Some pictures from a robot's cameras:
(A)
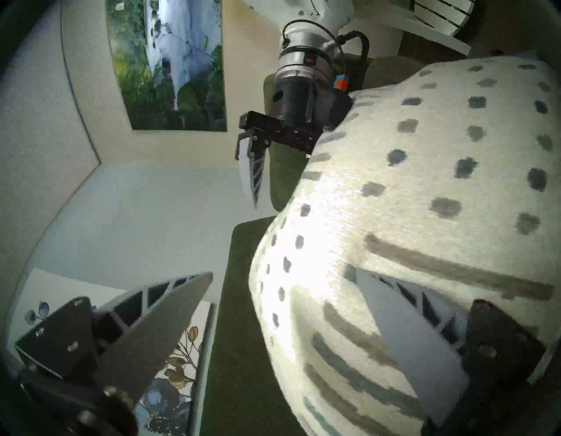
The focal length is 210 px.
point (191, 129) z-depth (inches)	63
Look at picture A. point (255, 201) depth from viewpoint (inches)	10
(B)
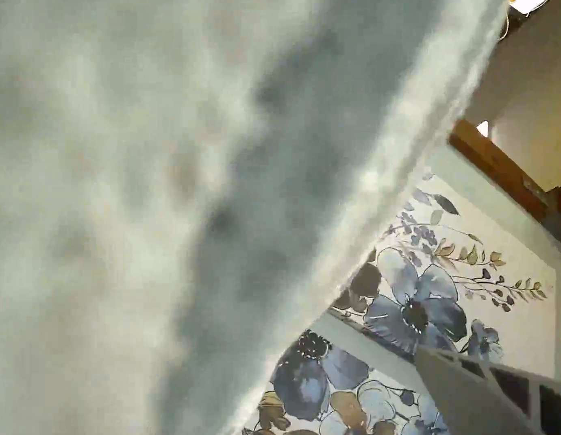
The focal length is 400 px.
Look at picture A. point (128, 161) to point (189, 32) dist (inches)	49
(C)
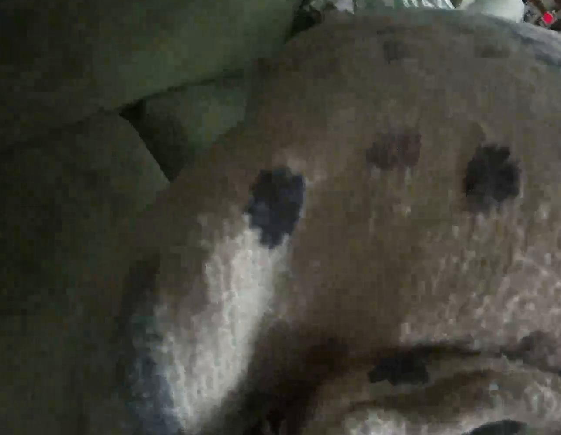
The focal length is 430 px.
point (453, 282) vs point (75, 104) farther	point (75, 104)
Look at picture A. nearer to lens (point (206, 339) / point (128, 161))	point (206, 339)
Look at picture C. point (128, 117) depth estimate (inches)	31
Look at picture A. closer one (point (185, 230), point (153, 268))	point (153, 268)
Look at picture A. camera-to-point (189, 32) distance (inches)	44
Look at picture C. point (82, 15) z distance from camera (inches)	19
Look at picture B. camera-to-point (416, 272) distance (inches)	54
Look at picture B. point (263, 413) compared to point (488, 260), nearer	point (263, 413)
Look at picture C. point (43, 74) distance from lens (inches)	20
